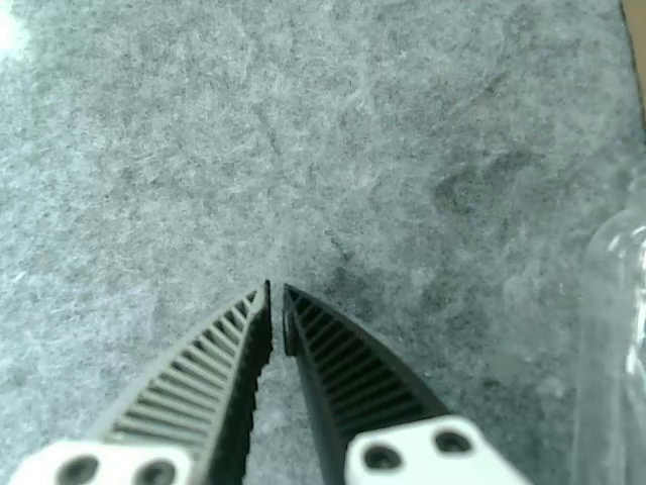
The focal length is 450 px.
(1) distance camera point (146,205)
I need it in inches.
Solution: 6in, roughly.
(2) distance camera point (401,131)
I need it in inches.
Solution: 6in, roughly.
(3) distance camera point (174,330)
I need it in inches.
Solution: 6in, roughly.
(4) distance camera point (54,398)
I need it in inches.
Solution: 6in, roughly.
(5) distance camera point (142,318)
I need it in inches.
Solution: 6in, roughly.
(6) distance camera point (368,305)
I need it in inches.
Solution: 6in, roughly.
